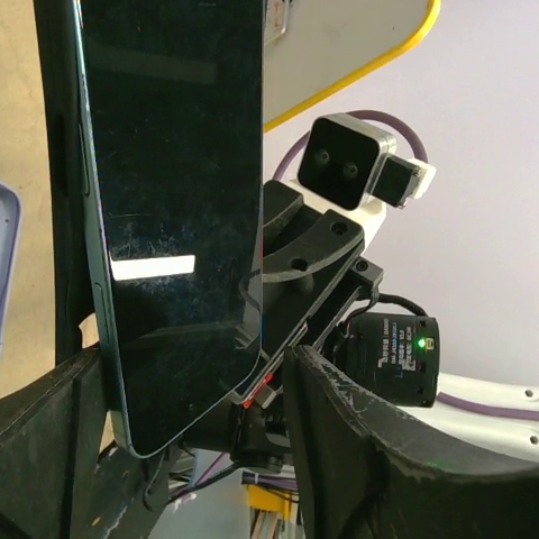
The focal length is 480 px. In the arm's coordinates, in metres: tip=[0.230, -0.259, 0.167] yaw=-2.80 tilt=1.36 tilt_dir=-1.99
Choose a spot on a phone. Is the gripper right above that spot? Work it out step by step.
Phone: pixel (168, 51)
Going straight down, the gripper lands at: (175, 354)
Gap right in the picture ≈ -0.026 m
Gap up in the picture ≈ 0.081 m
Picture right, in the arm's axes = (cos(yaw), sin(yaw)) = (cos(-2.80), sin(-2.80)) = (-0.942, -0.335)
Picture up, in the arm's axes = (-sin(yaw), cos(yaw)) = (0.335, -0.942)
Move = gap right × picture right + gap up × picture up = -0.026 × (-0.942, -0.335) + 0.081 × (0.335, -0.942) = (0.052, -0.068) m
Target = tip + move = (0.230, -0.259) + (0.052, -0.068) = (0.282, -0.327) m
Length of the move = √(0.052² + (-0.068)²) = 0.086 m
Lined up (within 0.02 m)? 0.086 ≥ 0.02, so no
